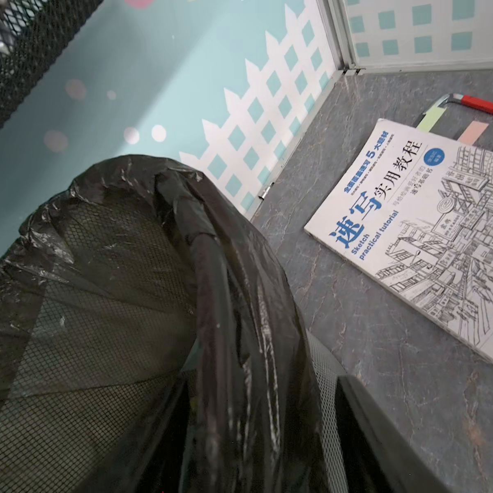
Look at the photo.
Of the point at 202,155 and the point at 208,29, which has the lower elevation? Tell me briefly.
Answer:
The one that's lower is the point at 202,155.
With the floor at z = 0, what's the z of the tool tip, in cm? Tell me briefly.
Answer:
To bring its tips level with the floor, the hand must descend 25.6cm.
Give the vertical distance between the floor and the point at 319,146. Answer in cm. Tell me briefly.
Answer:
The point at 319,146 is 0.0cm above the floor.
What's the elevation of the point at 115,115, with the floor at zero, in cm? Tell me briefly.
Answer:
The point at 115,115 is 24.4cm above the floor.
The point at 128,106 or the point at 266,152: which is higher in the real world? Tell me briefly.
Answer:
The one that's higher is the point at 128,106.
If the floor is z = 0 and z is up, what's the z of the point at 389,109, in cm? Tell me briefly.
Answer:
Relative to the floor, the height of the point at 389,109 is 0.0cm.
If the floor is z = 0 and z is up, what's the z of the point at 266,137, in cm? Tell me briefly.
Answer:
Measured up from the floor, the point at 266,137 is at 3.4cm.
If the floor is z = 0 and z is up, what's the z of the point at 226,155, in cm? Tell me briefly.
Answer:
Relative to the floor, the height of the point at 226,155 is 8.4cm.
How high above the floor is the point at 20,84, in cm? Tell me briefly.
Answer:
Relative to the floor, the height of the point at 20,84 is 33.5cm.
